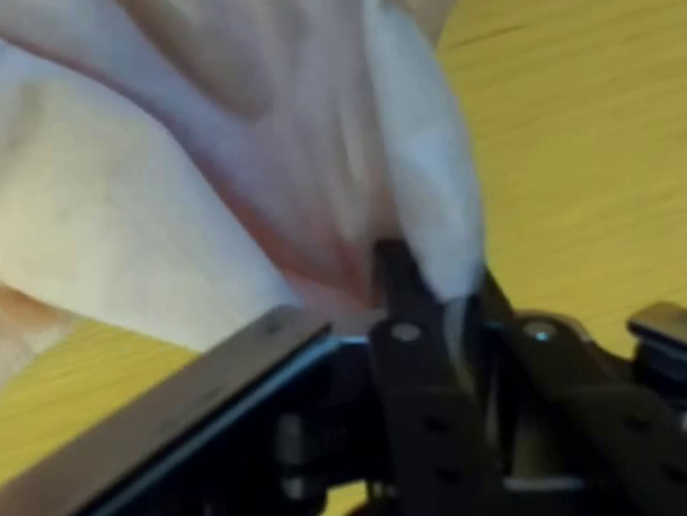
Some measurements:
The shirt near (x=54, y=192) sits 17.8 centimetres from the camera.
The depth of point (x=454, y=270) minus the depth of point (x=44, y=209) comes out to -2.8 centimetres.
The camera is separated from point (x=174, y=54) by 18.4 centimetres.
